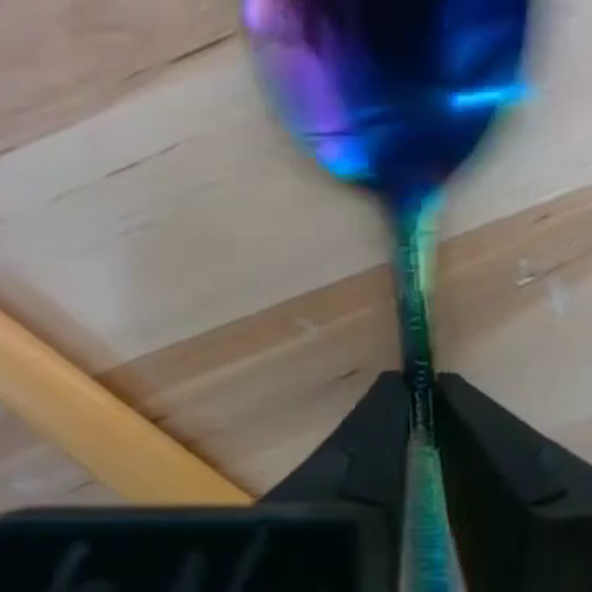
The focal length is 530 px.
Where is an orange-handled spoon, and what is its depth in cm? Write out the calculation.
Pixel: (41, 370)
Edges: (8, 410), (53, 350)
Size in pixels = √((53 - 8)² + (410 - 350)²) = 75 px
Physical size ≈ 1.5 cm
Depth = focal length · physical size / size in pixels = 530 · 1.5 / 75 = 10.6 cm
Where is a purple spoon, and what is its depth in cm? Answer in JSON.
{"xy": [393, 99], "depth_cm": 8.6}
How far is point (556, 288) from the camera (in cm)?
10.0
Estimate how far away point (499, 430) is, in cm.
7.8
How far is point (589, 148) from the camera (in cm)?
9.2
